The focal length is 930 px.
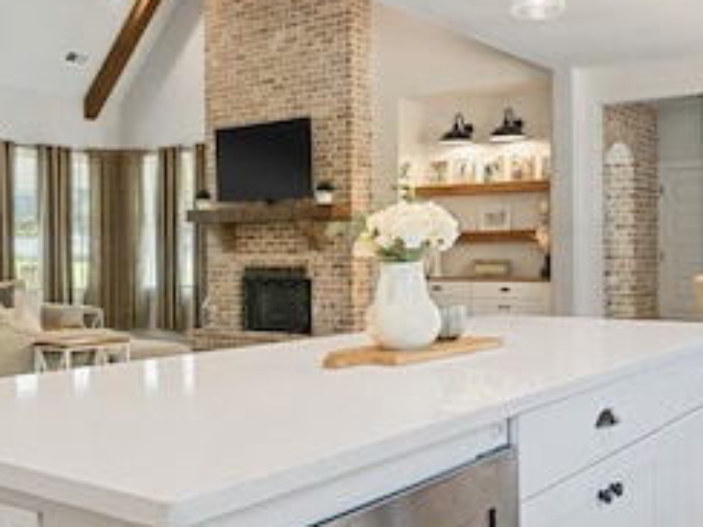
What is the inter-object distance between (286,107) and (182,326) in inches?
144

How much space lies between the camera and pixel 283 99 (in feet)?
29.0

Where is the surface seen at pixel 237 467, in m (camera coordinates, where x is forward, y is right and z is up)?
(1.15, -0.14, -0.25)

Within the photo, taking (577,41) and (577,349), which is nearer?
(577,349)

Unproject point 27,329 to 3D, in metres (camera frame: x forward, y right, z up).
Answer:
(5.82, -2.00, -0.41)

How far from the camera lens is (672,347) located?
246 cm

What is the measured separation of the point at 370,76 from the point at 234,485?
7.85 m

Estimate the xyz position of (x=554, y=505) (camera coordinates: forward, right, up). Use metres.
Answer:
(1.79, 0.40, -0.47)

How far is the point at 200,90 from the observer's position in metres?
11.1

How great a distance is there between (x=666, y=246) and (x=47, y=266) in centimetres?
690

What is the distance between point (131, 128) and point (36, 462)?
430 inches

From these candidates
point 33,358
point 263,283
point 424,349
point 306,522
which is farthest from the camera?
point 263,283

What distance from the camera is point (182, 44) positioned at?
36.5 ft

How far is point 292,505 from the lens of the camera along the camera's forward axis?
120cm

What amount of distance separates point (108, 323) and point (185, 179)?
80.0 inches

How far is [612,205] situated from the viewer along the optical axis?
819cm

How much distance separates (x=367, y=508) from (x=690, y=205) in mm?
8245

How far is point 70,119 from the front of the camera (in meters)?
11.2

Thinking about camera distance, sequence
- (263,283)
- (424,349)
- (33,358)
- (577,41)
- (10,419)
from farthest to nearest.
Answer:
(263,283)
(577,41)
(33,358)
(424,349)
(10,419)

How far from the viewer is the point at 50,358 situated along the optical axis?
6.31 m

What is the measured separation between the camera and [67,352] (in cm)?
617

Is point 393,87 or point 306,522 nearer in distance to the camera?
point 306,522
